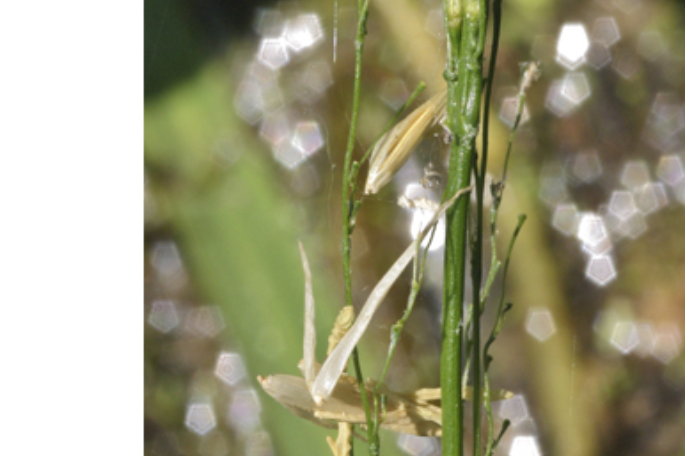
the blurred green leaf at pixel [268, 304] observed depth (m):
0.15
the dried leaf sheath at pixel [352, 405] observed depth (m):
0.14
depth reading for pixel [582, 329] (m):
0.15
